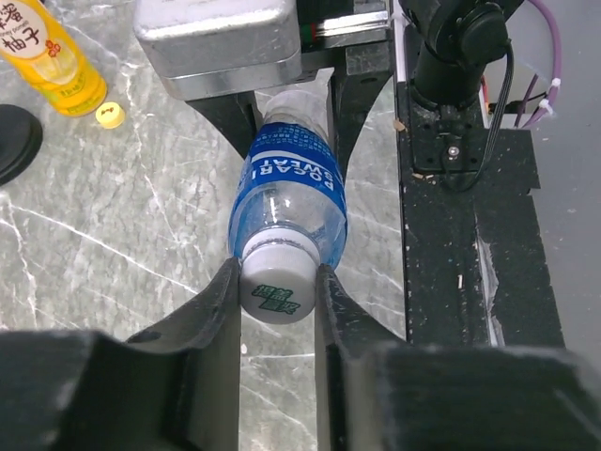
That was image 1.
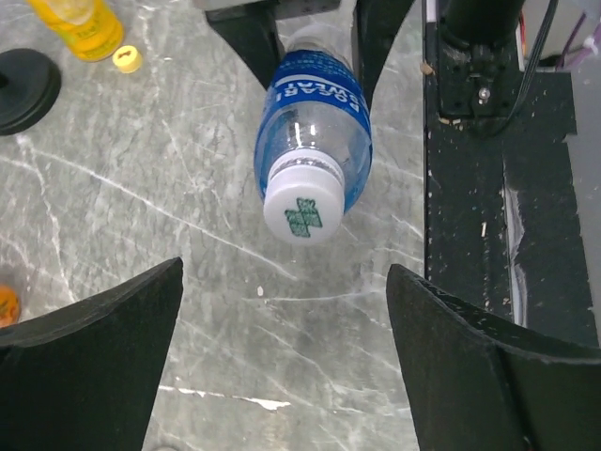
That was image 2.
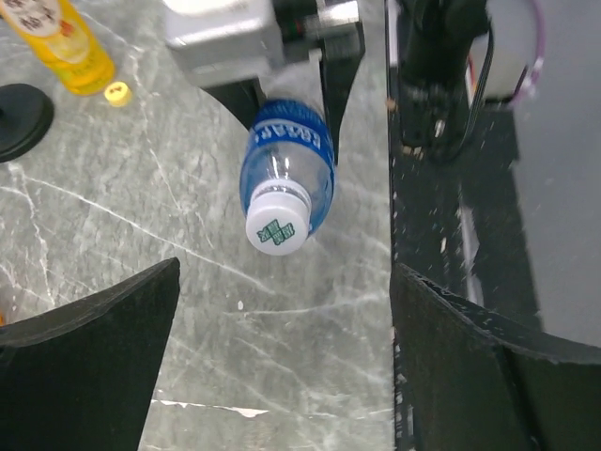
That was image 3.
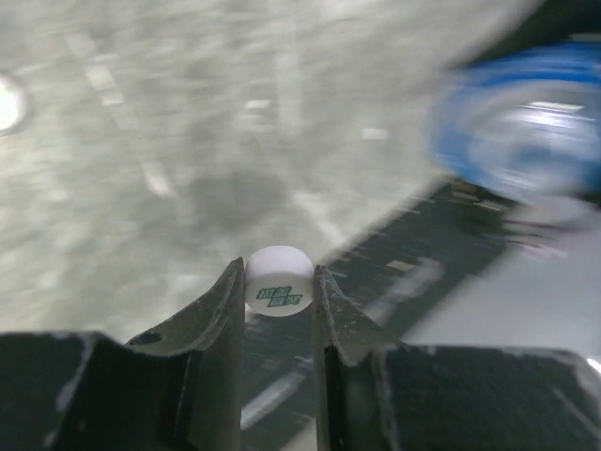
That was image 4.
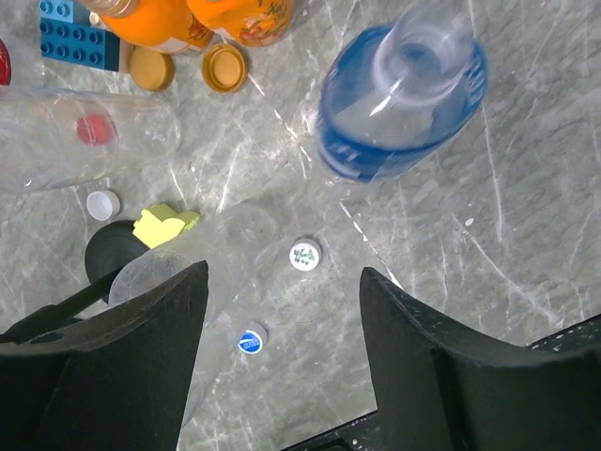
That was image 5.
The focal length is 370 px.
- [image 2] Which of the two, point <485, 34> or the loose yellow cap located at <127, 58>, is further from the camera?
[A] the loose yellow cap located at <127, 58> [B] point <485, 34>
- [A] the loose yellow cap located at <127, 58>
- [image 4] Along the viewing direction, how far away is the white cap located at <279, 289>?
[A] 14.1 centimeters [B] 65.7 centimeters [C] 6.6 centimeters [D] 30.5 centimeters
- [A] 14.1 centimeters
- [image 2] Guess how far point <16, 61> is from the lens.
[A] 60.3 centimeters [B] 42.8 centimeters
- [B] 42.8 centimeters
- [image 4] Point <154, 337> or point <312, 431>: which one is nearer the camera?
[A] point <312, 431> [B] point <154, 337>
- [B] point <154, 337>
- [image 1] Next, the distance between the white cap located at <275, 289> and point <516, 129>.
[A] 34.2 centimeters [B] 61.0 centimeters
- [A] 34.2 centimeters
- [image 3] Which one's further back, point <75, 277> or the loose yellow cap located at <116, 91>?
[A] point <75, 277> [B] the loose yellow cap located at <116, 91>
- [B] the loose yellow cap located at <116, 91>
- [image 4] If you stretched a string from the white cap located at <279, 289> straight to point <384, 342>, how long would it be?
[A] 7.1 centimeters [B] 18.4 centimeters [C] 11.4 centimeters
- [A] 7.1 centimeters
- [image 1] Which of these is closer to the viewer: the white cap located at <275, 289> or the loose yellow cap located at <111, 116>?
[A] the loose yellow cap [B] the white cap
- [B] the white cap
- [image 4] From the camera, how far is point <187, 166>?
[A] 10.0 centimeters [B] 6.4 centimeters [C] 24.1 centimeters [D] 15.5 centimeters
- [C] 24.1 centimeters
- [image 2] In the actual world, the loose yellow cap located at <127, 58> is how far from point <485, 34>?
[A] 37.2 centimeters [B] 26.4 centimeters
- [A] 37.2 centimeters
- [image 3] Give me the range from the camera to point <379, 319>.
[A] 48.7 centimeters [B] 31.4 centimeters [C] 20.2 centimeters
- [B] 31.4 centimeters
